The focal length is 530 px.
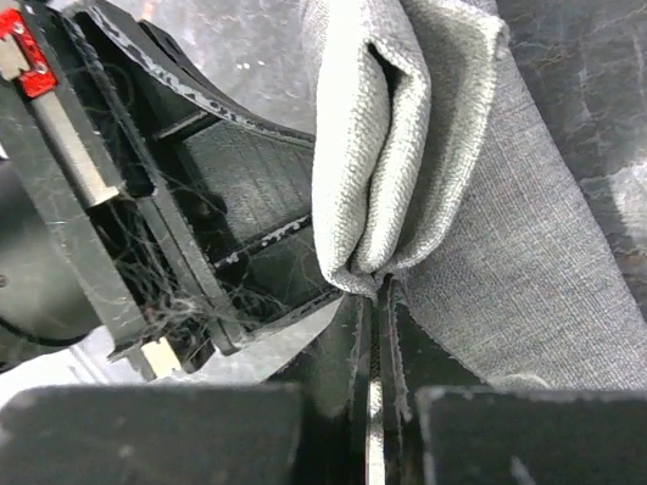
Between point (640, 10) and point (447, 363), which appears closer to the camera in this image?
point (447, 363)

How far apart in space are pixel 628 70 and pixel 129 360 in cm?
14.4

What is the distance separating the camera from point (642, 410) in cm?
3.1

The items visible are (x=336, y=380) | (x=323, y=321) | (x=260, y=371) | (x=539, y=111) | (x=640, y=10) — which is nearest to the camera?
(x=336, y=380)

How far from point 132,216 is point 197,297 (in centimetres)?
2.7

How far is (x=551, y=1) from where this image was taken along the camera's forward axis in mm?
138

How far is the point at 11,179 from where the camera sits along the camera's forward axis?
0.154m

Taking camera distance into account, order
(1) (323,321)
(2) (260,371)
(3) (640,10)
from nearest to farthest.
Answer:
(3) (640,10) → (1) (323,321) → (2) (260,371)

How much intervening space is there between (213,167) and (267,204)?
0.018 m

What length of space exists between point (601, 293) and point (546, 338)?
0.73 inches

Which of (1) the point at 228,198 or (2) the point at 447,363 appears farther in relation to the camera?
(1) the point at 228,198

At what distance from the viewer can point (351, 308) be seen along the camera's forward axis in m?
0.117

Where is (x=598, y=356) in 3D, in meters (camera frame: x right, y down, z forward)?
(0.073, 0.030, 0.132)

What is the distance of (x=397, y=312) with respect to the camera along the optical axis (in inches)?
4.53

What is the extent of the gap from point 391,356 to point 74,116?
9.7 cm

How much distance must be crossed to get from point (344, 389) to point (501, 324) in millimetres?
78

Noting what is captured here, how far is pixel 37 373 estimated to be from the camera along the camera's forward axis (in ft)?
2.256

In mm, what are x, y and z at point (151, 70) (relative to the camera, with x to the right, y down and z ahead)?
(-44, -44, 140)

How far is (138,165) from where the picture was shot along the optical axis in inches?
5.57

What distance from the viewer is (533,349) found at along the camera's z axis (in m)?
0.137

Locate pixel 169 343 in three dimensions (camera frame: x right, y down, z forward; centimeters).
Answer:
(-3.7, 2.4, 13.3)

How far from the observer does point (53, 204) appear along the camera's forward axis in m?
0.135

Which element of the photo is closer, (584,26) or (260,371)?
(584,26)
